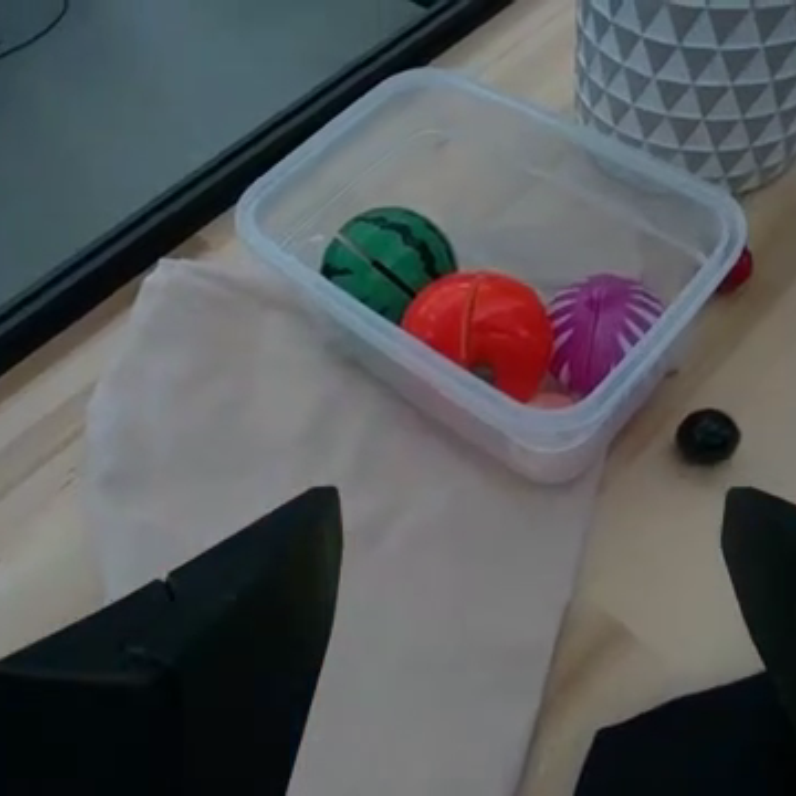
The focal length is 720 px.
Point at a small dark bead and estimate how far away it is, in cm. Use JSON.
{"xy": [710, 434], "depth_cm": 29.1}
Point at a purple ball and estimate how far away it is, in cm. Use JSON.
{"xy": [602, 328], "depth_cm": 28.5}
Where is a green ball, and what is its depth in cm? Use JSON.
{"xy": [385, 262], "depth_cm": 29.8}
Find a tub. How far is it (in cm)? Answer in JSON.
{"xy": [500, 253], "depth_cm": 37.1}
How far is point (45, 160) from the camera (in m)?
1.782
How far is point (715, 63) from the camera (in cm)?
31.4
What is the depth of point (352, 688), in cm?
26.5
